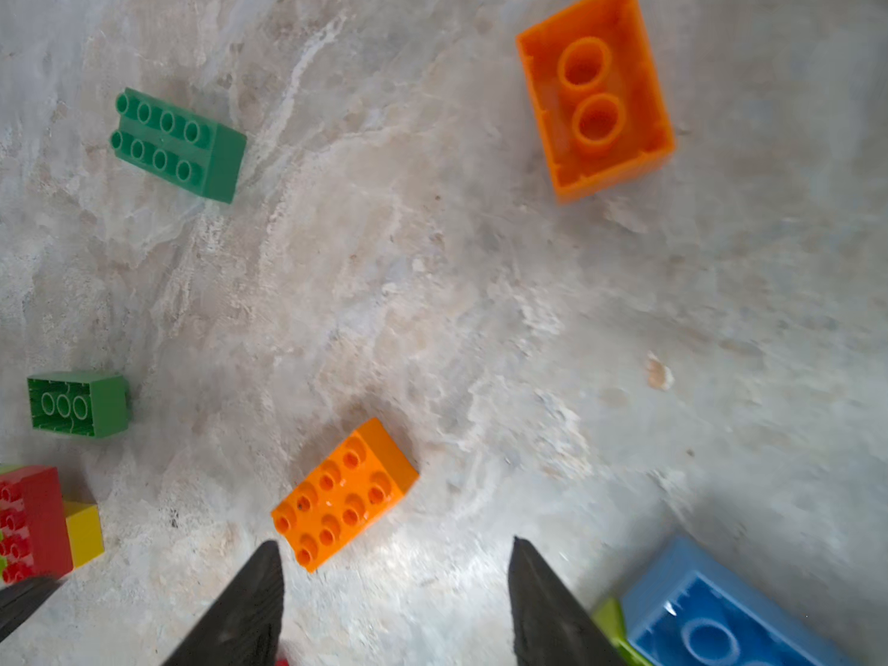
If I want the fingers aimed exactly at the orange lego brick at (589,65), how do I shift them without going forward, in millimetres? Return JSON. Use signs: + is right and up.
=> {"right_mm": 62, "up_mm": 100}
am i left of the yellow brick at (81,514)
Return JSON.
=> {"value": false}
